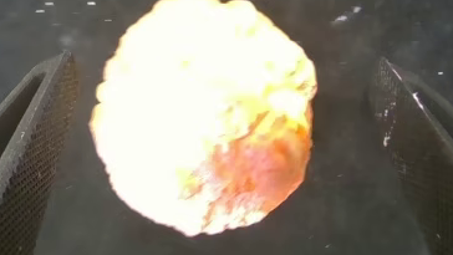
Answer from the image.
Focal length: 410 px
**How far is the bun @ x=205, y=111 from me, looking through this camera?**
11.1 centimeters

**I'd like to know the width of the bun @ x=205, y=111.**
6.8 centimeters

